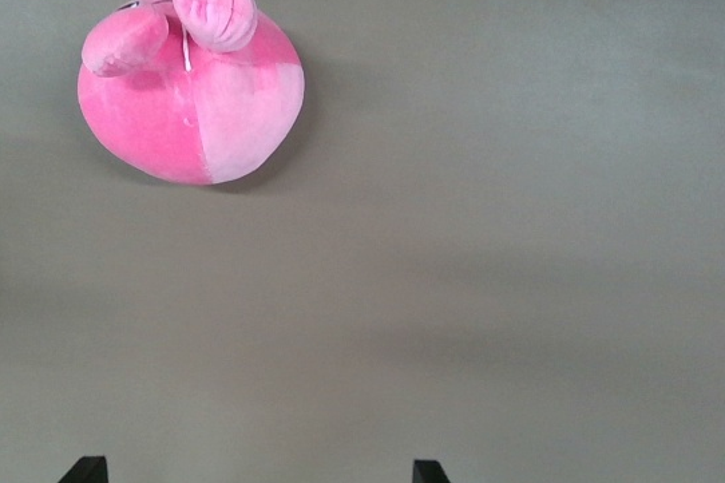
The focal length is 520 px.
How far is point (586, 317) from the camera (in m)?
0.593
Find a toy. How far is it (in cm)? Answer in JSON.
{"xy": [191, 80], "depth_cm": 36.8}
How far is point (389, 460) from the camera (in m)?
0.649
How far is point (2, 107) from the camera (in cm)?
51.0
